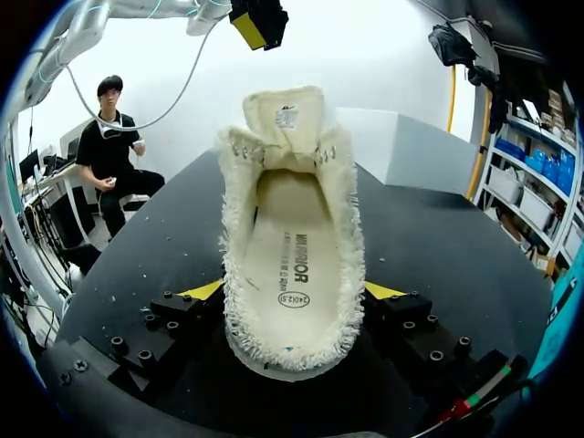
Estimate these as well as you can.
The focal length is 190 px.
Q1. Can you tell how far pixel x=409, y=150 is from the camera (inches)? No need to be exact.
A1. About 12 in.

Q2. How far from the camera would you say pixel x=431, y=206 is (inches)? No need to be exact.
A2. About 11 in.

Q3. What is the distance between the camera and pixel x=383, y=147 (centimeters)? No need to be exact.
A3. About 33 cm.

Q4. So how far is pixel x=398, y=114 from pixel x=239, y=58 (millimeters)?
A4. About 1383 mm.

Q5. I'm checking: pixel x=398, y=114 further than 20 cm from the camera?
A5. Yes.

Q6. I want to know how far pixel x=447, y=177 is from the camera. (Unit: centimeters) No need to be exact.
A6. About 34 cm.

